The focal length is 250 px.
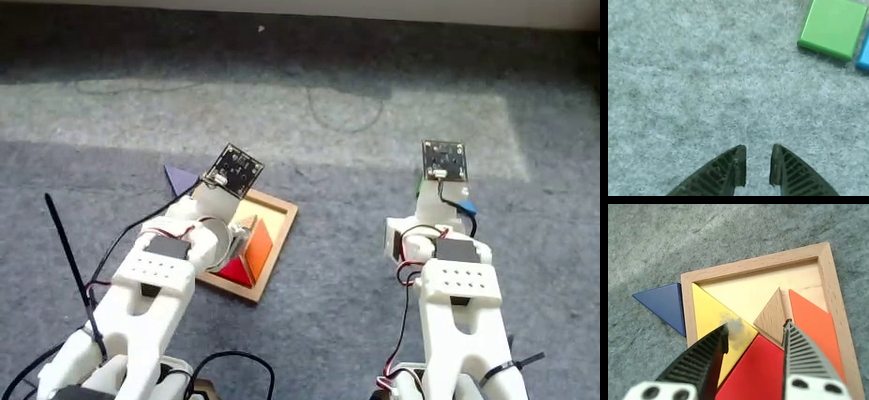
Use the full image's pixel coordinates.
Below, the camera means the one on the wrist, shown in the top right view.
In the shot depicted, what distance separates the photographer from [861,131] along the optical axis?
0.154 metres

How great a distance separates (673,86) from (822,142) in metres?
0.102

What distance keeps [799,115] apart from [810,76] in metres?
0.026

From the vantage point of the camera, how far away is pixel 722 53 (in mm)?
170

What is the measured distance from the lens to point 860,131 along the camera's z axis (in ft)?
0.504

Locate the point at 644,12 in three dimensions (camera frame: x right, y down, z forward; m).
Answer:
(-0.063, -0.057, 0.179)

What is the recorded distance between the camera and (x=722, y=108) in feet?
0.543

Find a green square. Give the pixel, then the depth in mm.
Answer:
[834, 24], 156 mm

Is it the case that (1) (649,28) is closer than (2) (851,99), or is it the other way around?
(2) (851,99)

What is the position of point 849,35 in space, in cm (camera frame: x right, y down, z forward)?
(6.8, -3.9, 15.4)

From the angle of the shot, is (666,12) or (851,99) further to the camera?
(666,12)

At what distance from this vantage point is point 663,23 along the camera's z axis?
17.7 cm

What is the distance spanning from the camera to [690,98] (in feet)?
0.553

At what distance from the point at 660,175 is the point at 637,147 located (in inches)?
0.93

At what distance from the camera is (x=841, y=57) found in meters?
0.155

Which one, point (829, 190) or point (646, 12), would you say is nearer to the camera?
point (829, 190)

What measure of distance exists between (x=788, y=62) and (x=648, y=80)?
0.092m

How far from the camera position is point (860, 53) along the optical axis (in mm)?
157
